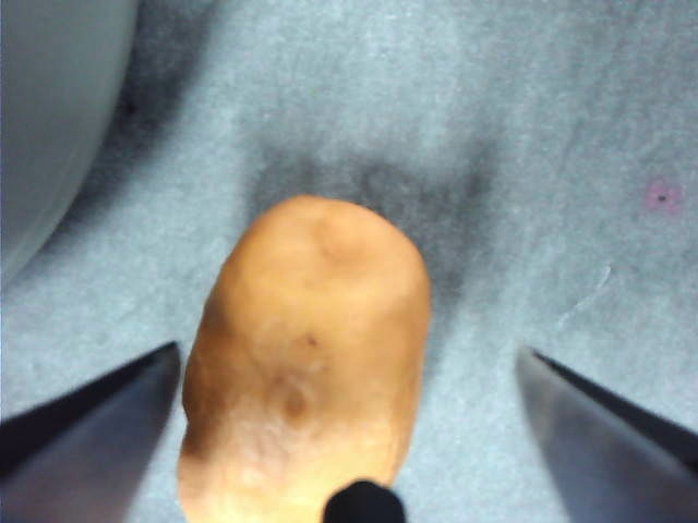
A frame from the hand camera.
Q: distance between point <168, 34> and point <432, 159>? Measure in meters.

0.087 meters.

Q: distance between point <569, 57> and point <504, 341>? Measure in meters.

0.085 meters.

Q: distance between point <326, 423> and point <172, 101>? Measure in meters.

0.108 meters.

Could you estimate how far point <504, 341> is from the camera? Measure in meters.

0.152 meters.

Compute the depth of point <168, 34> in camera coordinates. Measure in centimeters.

14.7 centimeters.

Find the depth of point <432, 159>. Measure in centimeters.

14.6 centimeters.

